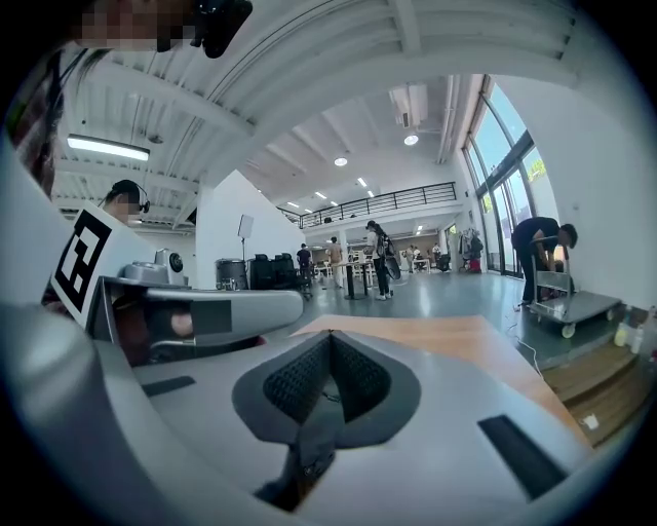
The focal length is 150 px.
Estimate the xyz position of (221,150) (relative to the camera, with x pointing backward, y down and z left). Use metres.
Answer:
(-1.710, -1.551, 1.623)

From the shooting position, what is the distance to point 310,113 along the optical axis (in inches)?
48.89

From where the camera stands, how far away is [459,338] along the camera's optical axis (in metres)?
0.512

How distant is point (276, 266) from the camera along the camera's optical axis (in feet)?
11.980

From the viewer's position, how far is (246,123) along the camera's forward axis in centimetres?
140.1

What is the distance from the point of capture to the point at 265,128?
4.627ft

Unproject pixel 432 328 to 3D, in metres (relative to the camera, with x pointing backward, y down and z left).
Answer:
(-0.664, 0.363, -0.508)

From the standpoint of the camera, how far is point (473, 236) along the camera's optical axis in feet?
12.812

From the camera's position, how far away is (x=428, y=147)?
4.826 meters

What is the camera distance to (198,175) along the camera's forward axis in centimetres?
214.0

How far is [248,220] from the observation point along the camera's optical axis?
2.630m

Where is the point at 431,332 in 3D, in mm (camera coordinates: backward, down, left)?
(-628, 365, -478)
